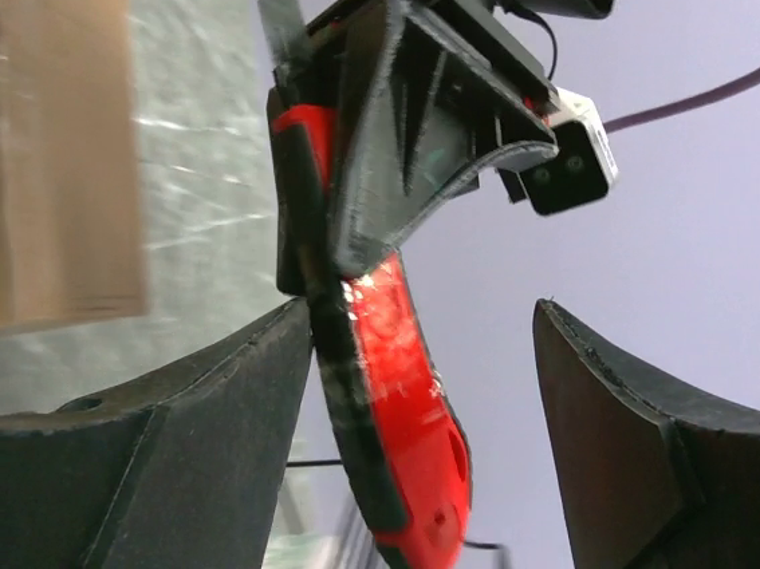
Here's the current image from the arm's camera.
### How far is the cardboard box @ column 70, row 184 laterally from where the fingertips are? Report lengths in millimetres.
It comes to 165 millimetres to the left.

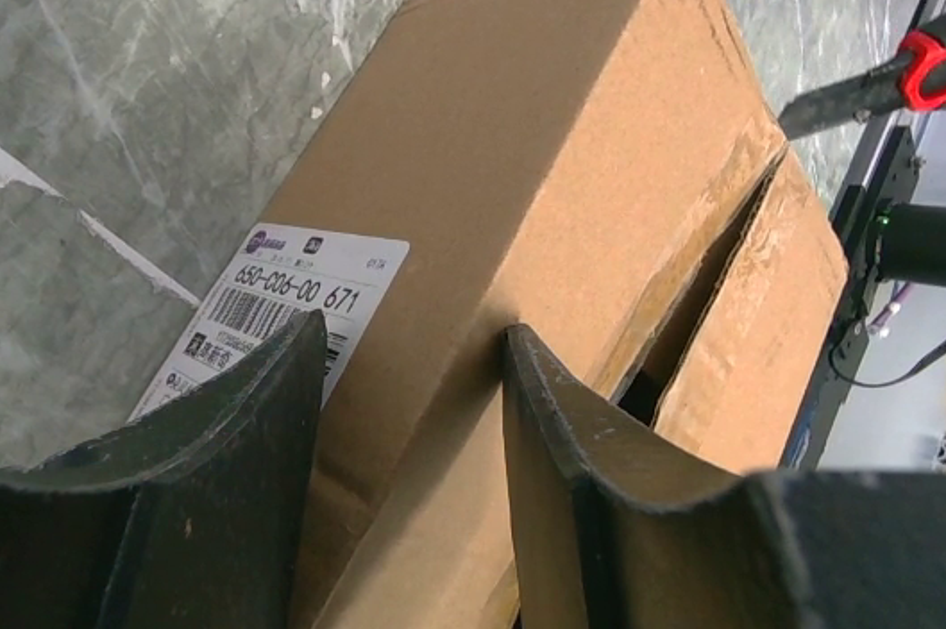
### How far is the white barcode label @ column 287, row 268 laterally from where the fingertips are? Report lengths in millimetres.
It comes to 34 millimetres to the left.

